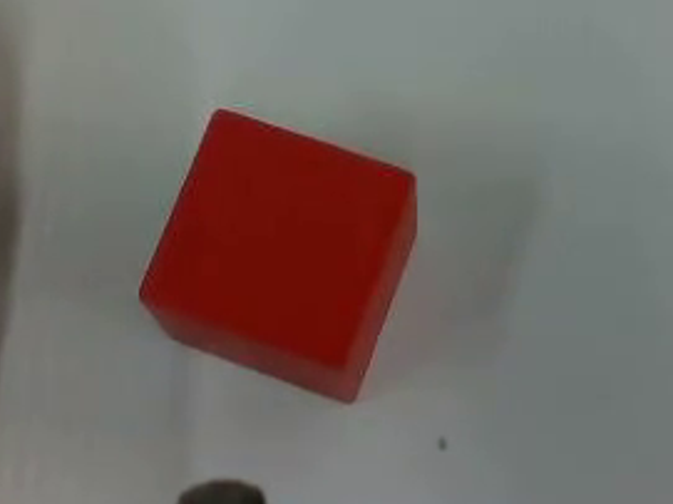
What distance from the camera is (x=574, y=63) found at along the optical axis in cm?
39.8

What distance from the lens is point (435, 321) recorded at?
380 mm

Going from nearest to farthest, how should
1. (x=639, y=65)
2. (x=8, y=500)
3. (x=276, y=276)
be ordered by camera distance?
(x=276, y=276) < (x=8, y=500) < (x=639, y=65)

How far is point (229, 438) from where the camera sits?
0.374m

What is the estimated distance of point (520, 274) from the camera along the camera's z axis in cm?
38.2

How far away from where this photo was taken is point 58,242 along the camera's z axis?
390 mm

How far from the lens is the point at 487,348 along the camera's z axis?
0.377 metres

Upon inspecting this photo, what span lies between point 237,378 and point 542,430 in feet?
0.250

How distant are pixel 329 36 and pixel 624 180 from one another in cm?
8.7

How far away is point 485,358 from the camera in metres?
0.377

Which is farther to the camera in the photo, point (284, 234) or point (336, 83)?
point (336, 83)

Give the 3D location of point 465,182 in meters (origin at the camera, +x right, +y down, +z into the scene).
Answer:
(0.033, -0.018, 0.390)

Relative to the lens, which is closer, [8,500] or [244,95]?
[8,500]

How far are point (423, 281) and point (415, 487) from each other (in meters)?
0.051

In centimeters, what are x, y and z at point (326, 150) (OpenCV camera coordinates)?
(-0.2, -2.3, 34.2)

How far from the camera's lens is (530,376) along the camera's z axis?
0.375 m

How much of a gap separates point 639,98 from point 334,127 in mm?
80
